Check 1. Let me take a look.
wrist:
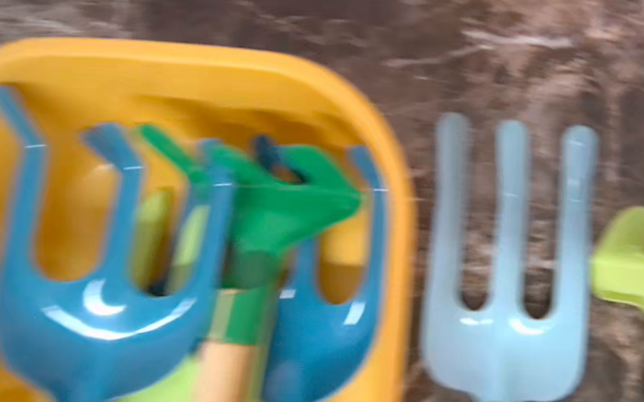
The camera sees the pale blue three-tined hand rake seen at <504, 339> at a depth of 18 cm.
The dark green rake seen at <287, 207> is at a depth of 20 cm.
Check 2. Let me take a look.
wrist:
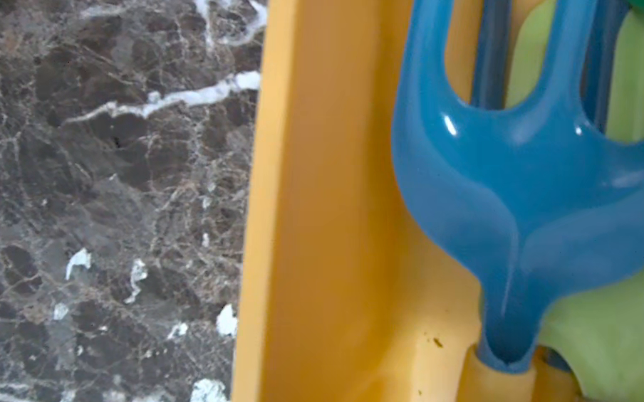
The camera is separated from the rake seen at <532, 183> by 10 cm.
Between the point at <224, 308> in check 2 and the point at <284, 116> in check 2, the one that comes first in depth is the point at <284, 116> in check 2.
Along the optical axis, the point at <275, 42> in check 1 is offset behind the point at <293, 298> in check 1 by 3 cm.
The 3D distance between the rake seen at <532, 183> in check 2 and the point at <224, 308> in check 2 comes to 12 cm.
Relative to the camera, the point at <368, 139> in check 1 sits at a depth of 14 cm.
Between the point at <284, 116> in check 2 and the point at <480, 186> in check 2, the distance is 4 cm.
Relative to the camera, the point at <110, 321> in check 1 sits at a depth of 20 cm.
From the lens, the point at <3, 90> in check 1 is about 19 cm away.
